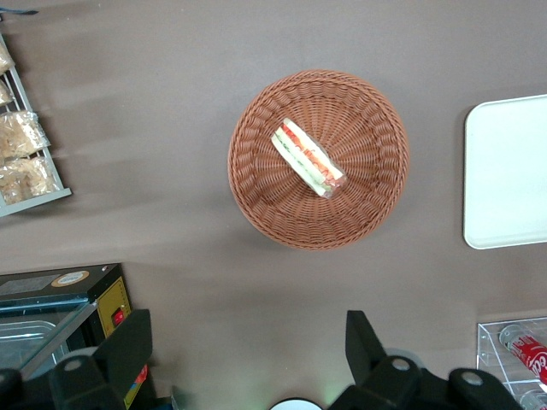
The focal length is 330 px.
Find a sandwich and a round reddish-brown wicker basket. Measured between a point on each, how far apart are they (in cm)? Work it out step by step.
Sandwich: at (308, 157), depth ≈ 49.6 cm
Round reddish-brown wicker basket: at (257, 206), depth ≈ 58.1 cm
Difference across the image ≈ 10.8 cm
Depth difference = 58.1 - 49.6 = 8.5 cm
Total distance = sqrt(difference across the image^2 + depth difference^2) = sqrt(10.8^2 + 8.5^2) = 13.7 cm
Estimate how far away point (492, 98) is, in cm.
55.6
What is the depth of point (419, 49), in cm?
54.0
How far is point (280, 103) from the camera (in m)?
0.544
